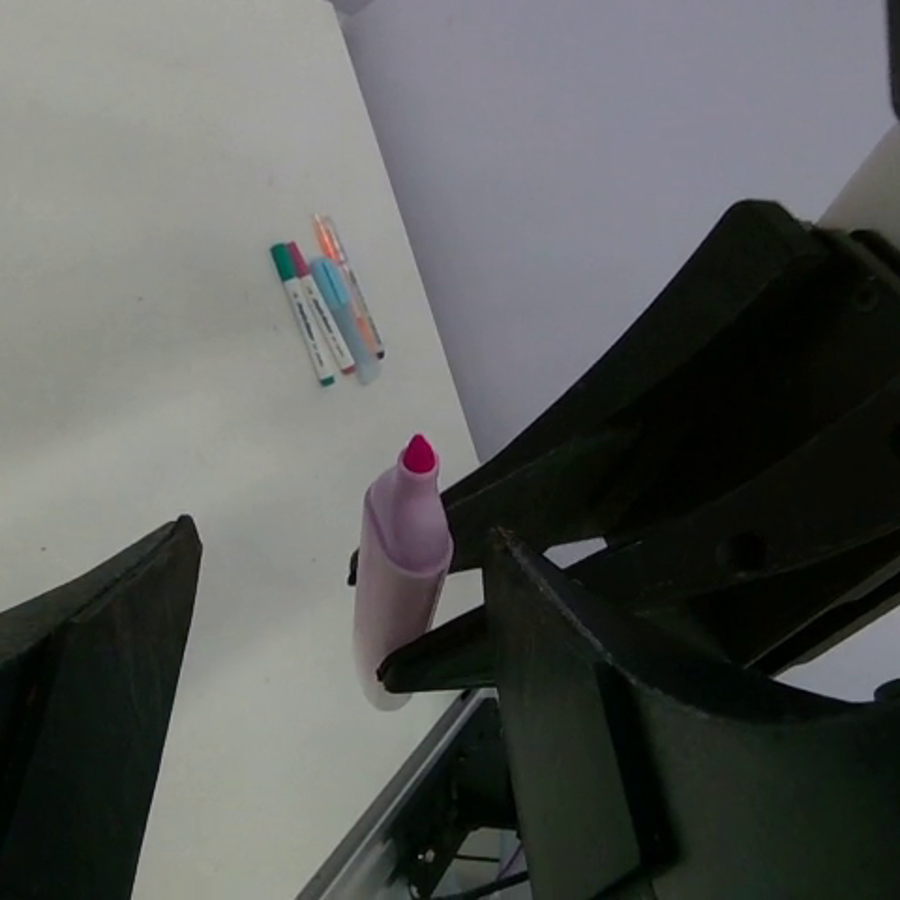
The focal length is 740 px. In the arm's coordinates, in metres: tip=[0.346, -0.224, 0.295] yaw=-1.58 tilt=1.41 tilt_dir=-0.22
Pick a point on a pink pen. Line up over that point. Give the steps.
Pink pen: at (405, 548)
Going straight down, the gripper lands at: (339, 541)
Offset right in the picture ~ -0.004 m
Offset up in the picture ~ -0.005 m
Picture right, in the arm's axes = (cos(yaw), sin(yaw)) = (cos(-1.58), sin(-1.58)) = (-0.009, -1.000)
Picture up, in the arm's axes = (-sin(yaw), cos(yaw)) = (1.000, -0.009)
Move = offset right * picture right + offset up * picture up = -0.004 * (-0.009, -1.000) + (-0.005) * (1.000, -0.009) = (-0.005, 0.004) m
Goal = tip + move = (0.346, -0.224) + (-0.005, 0.004) = (0.341, -0.220) m
Length of the move = sqrt((-0.005)**2 + 0.004**2) = 0.006 m
Lined up already (within 0.02 m)? 0.006 < 0.02, so yes
